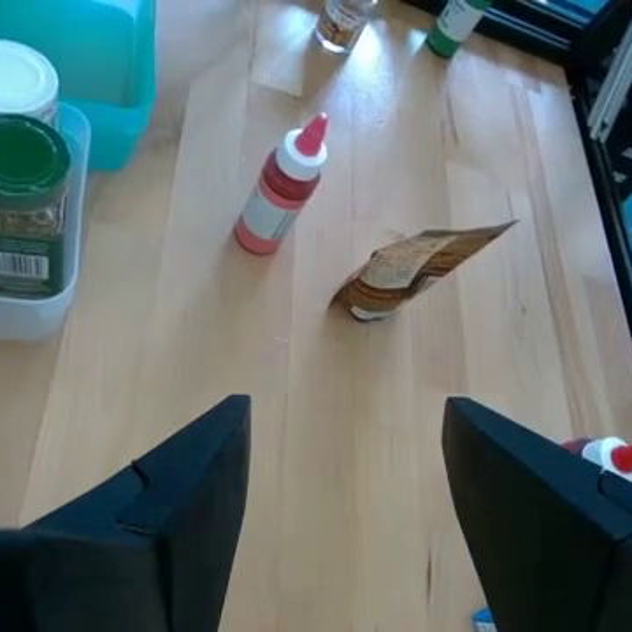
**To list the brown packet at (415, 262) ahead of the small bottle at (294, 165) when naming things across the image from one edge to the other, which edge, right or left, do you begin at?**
right

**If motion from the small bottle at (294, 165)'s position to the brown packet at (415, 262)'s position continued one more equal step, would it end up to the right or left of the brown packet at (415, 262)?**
right

